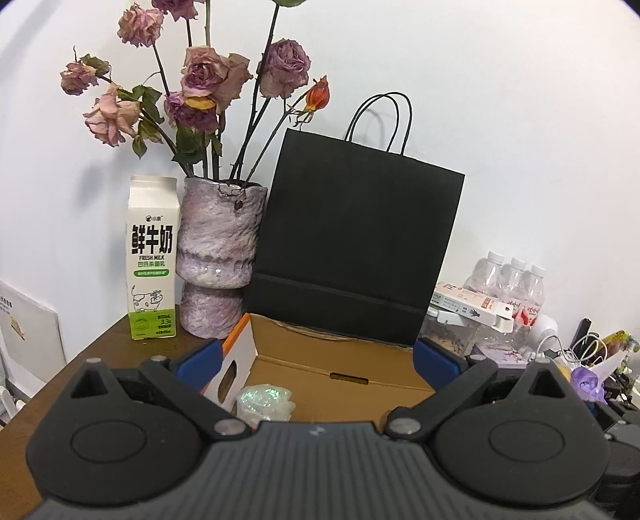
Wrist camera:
Prompt: Is the black paper bag @ (x=356, y=248) over 5.6 in across? (Y/N)
Response: Y

Prompt: The open cardboard box @ (x=352, y=358): which way does the milk carton @ (x=152, y=260) have to move to get there, right or left?
Response: right

Prompt: Getting the iridescent crumpled wrapper to the milk carton @ (x=152, y=260) means moving it which way on screen, right or left?
Response: left

Prompt: To get to the black paper bag @ (x=356, y=248) in this view, which way must the milk carton @ (x=152, y=260) slide, left or right?
Response: right

Prompt: To reach the iridescent crumpled wrapper in this image, which way should the milk carton @ (x=152, y=260) go vertically?
Response: down

Prompt: Considering only the image's vertical axis, to reach the black paper bag @ (x=356, y=248), which way does the open cardboard box @ (x=352, y=358) need to move?
Response: up

